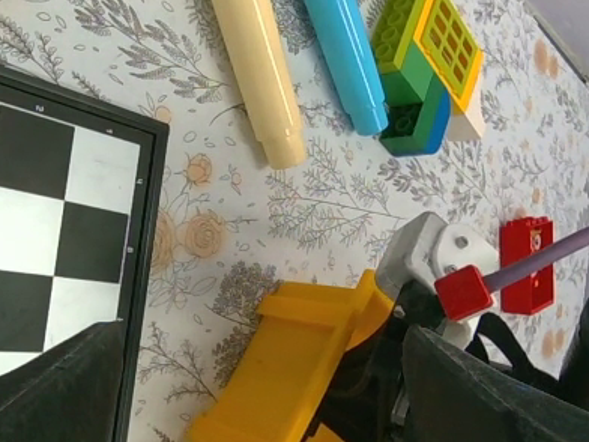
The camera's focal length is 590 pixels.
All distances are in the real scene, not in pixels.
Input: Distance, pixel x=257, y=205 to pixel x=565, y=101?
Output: 563 millimetres
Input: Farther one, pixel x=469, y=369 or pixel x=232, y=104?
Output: pixel x=232, y=104
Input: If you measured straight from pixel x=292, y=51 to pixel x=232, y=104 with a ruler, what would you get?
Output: 69 millimetres
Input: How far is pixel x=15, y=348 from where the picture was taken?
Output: 254 millimetres
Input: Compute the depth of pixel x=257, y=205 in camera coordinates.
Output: 389 millimetres
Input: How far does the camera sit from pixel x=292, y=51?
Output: 414 millimetres
